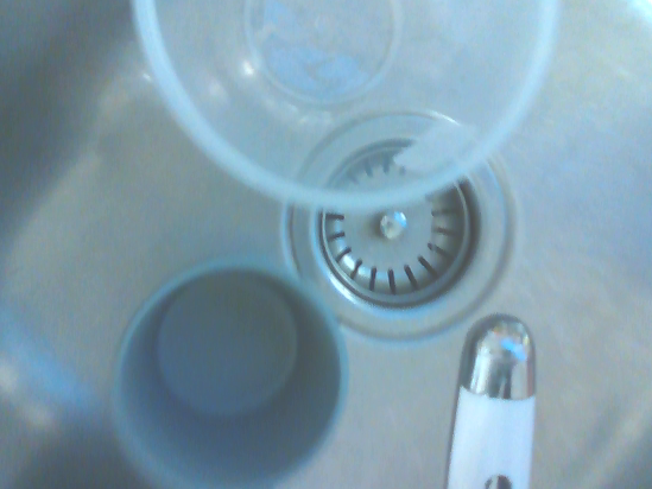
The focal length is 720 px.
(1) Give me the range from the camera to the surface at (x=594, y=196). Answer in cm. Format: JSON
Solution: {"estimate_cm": 27.1}
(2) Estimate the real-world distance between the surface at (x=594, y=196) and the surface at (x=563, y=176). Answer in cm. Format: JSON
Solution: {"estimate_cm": 1.4}
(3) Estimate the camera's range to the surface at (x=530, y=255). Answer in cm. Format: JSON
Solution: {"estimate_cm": 27.4}
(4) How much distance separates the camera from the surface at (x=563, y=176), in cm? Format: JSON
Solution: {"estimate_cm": 26.9}
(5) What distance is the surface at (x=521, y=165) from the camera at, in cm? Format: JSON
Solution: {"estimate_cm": 26.9}
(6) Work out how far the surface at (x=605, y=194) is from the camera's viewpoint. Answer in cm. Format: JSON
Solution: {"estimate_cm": 27.1}
